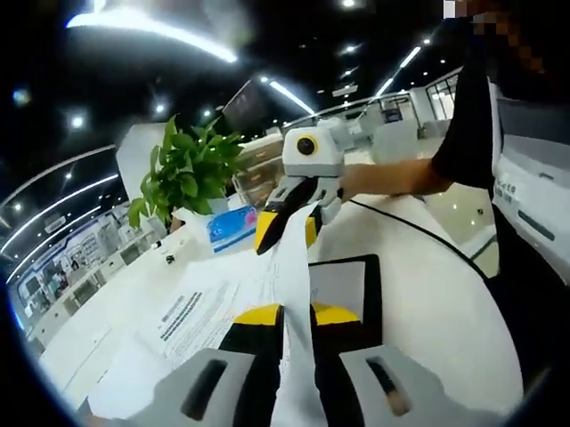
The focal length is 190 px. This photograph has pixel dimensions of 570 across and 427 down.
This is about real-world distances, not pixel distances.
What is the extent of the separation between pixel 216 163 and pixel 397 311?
459 mm

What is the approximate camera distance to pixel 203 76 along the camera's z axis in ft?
7.61

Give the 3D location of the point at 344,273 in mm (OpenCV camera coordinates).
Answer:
(55, 61, 195)

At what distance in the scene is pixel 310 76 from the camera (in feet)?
12.30

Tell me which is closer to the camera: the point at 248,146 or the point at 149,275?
the point at 149,275

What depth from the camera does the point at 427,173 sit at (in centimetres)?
30.5

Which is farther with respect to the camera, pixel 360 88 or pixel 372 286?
pixel 360 88

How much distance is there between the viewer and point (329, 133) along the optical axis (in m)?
0.22

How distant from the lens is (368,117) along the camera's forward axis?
487.7 cm

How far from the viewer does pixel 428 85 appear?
3.82m

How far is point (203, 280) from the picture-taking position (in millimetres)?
292

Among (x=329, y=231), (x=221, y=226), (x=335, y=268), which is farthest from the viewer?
(x=221, y=226)

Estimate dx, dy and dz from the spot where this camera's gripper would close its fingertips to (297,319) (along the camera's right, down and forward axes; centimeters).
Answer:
(0.5, 1.0, -2.4)

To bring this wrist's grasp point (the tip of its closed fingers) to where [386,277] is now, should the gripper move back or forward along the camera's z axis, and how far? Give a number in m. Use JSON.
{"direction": "forward", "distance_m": 0.046}

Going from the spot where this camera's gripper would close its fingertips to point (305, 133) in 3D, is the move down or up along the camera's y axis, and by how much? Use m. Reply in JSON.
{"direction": "up", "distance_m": 0.154}

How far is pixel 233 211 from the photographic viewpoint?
0.45m

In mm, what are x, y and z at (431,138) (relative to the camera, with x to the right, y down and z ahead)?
(4378, -2500, 4426)

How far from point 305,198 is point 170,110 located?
4.03 metres

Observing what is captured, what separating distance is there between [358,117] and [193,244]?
19.205 feet

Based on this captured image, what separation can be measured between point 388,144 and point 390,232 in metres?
1.14

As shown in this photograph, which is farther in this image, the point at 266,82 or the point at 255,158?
the point at 266,82

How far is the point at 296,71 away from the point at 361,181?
445.6 centimetres

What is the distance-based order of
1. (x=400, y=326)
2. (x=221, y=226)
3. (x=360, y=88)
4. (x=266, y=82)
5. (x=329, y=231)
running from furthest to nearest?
(x=360, y=88) > (x=266, y=82) > (x=221, y=226) > (x=329, y=231) > (x=400, y=326)

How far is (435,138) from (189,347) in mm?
6695

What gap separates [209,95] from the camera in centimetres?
299.5

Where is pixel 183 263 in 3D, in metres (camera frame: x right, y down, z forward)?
(-0.282, 0.120, 0.418)

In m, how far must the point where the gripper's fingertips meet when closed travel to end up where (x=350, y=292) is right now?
0.07
